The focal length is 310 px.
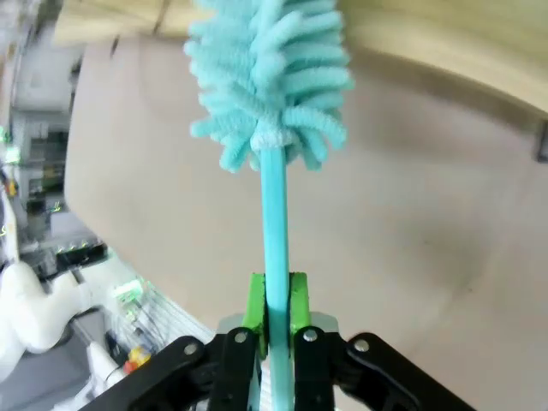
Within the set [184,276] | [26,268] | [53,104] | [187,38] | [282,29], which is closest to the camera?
[282,29]

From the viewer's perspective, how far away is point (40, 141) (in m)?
1.93

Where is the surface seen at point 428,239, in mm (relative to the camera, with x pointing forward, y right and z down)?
(317, 173, 31)

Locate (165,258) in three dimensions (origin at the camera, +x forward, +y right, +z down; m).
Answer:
(0.550, -0.200, 0.086)

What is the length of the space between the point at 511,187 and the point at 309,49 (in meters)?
0.28

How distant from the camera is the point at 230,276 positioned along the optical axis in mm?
473

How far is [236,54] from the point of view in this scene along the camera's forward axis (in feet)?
0.35

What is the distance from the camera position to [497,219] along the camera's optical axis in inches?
10.74

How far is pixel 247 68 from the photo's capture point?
0.11 metres

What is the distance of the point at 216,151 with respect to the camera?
0.46 meters

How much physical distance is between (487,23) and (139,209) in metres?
0.60

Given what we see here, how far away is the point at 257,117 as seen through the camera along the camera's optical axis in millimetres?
110

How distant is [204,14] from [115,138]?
456 mm

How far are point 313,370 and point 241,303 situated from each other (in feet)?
1.31

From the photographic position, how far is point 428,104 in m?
0.29

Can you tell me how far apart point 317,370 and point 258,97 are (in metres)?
0.10

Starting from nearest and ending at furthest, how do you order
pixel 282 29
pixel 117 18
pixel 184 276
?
1. pixel 282 29
2. pixel 117 18
3. pixel 184 276

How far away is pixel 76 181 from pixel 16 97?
244.0 cm

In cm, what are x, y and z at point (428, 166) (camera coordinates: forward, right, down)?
(30.7, 16.8, -4.9)

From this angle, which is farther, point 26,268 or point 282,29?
point 26,268

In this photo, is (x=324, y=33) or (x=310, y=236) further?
(x=310, y=236)

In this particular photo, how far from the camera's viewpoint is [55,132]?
6.725 feet

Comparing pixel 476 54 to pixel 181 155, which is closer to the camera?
pixel 476 54
